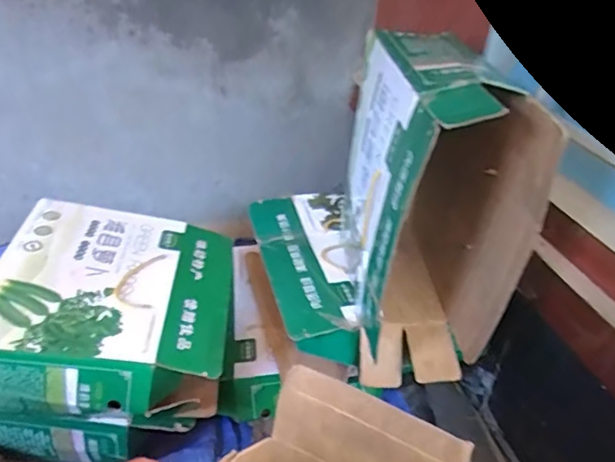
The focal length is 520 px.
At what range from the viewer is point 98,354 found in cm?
69.8

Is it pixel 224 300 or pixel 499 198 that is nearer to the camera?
pixel 499 198

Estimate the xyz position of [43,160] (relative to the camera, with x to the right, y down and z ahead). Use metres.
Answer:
(-0.598, -0.159, 1.180)

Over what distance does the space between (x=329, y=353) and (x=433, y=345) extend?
154 mm

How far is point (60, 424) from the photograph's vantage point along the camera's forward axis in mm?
746

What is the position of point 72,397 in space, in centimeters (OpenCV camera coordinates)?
(-31.7, 22.5, 70.4)

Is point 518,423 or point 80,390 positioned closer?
point 80,390

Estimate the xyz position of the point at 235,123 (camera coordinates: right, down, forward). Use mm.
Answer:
(-177, -265, 1279)

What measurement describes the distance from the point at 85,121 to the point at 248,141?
37.9 cm

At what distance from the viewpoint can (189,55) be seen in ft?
3.738

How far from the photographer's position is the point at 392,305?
83.1 centimetres

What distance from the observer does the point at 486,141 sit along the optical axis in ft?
2.209

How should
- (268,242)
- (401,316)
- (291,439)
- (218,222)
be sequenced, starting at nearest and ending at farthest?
1. (291,439)
2. (401,316)
3. (268,242)
4. (218,222)

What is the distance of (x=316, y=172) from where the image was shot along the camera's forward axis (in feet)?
4.565

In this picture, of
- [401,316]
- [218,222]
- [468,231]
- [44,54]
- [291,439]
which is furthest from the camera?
[218,222]

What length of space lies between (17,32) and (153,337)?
2.328 feet

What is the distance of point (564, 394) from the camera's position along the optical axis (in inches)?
29.68

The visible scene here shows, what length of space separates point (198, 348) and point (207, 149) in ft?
2.191

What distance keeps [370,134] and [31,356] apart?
53.4 cm

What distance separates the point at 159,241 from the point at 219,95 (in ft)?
1.491

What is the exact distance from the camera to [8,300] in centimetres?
72.7

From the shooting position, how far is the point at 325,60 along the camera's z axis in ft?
4.019

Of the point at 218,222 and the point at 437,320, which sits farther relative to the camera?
the point at 218,222
